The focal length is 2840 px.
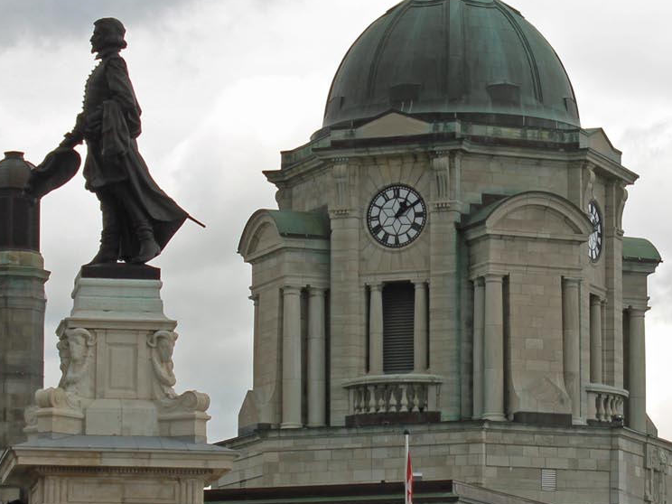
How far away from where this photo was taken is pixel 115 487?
3225cm

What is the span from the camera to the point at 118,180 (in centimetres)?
3447

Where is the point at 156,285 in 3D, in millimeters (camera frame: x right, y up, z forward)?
(-2131, -406, 34017)

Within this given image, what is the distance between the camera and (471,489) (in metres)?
76.8

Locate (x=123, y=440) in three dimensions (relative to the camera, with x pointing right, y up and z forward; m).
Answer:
(-2.43, -2.15, 32.58)

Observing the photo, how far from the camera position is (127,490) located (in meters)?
32.3

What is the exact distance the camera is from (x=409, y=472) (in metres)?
62.2

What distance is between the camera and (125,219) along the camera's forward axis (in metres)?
34.5

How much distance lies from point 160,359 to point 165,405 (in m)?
0.72

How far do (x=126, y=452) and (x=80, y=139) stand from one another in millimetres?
4493

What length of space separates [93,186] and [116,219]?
0.50 metres

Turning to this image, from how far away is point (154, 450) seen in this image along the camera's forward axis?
106 feet

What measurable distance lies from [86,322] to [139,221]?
1674 mm

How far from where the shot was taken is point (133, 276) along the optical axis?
112 ft

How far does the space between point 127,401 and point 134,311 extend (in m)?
1.18

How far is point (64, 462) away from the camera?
3207 cm

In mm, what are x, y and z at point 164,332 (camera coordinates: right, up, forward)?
(-2014, -955, 33643)
